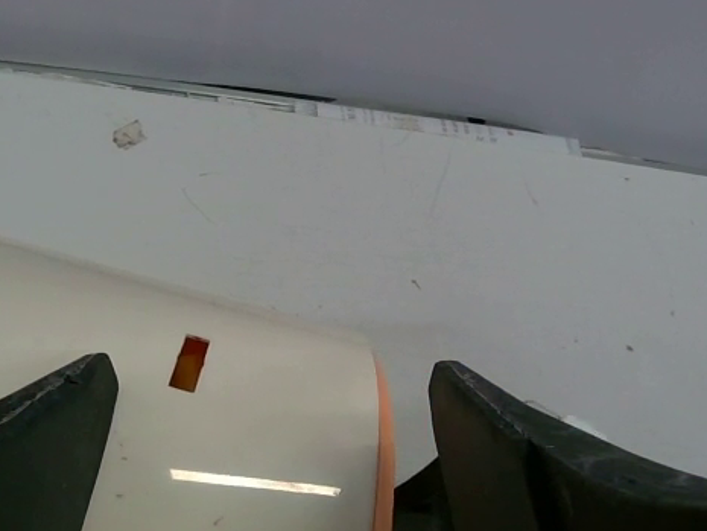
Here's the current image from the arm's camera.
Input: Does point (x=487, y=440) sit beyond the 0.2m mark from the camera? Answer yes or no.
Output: no
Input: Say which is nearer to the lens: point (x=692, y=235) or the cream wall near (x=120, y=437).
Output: the cream wall near (x=120, y=437)
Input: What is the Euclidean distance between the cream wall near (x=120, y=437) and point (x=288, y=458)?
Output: 0.042m
